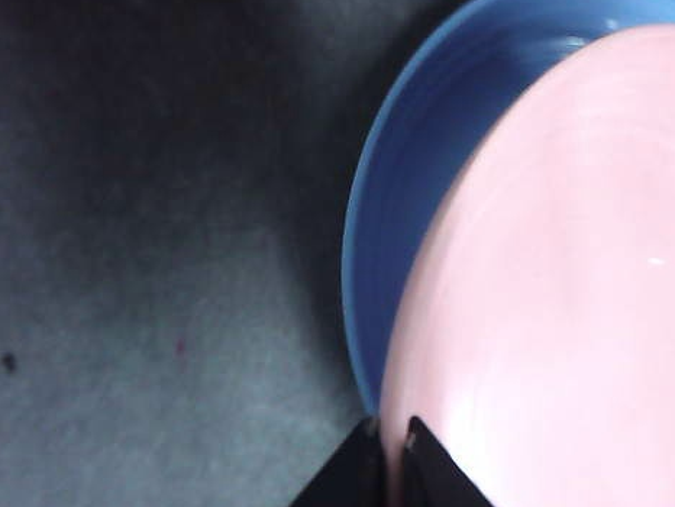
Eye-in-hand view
* **blue plate pixel:** (425,151)
